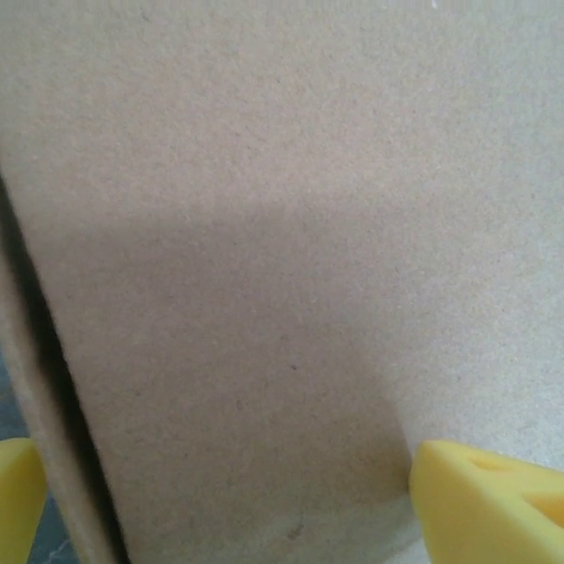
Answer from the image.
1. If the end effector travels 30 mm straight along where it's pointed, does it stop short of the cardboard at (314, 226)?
no
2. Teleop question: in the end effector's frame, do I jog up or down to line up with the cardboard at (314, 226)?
up
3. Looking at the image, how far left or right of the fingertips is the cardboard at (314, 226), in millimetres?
right: 16 mm
